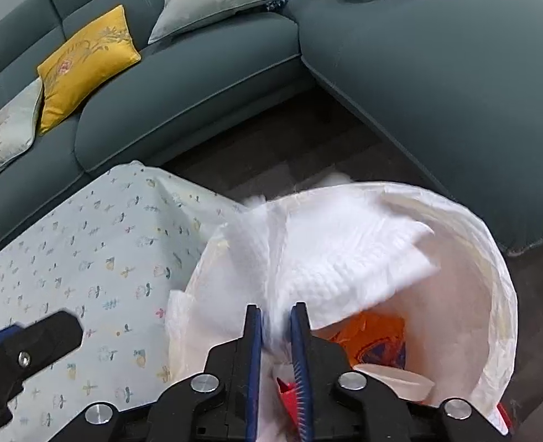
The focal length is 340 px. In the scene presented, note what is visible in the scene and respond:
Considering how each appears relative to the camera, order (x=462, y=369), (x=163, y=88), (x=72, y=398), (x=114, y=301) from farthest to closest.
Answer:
(x=163, y=88)
(x=114, y=301)
(x=72, y=398)
(x=462, y=369)

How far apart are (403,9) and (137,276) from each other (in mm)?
721

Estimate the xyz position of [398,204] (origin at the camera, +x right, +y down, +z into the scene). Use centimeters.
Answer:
(10.3, -1.4, 26.5)

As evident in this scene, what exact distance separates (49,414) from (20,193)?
2.658 feet

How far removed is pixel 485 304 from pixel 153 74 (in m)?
0.920

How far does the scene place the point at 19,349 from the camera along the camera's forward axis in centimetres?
9.7

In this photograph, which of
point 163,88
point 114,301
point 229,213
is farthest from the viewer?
point 163,88

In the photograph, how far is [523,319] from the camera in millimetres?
542

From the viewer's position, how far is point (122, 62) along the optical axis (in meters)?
0.905

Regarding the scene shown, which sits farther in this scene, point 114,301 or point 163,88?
point 163,88

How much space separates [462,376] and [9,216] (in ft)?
3.725

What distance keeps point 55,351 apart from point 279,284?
0.099 m

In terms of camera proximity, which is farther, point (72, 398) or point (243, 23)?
point (243, 23)

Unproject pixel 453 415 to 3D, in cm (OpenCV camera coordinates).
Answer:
(4.1, 4.3, 6.0)

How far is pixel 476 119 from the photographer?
400 millimetres

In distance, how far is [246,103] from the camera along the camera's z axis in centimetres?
93.8

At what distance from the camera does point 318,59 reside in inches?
29.29

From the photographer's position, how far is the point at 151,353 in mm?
278

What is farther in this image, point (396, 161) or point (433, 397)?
point (396, 161)

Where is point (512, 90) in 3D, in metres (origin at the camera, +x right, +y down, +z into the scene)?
(0.358, -0.198, 0.392)

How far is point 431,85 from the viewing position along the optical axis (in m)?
0.463

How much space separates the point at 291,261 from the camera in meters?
0.121

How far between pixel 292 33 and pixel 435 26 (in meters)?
0.413
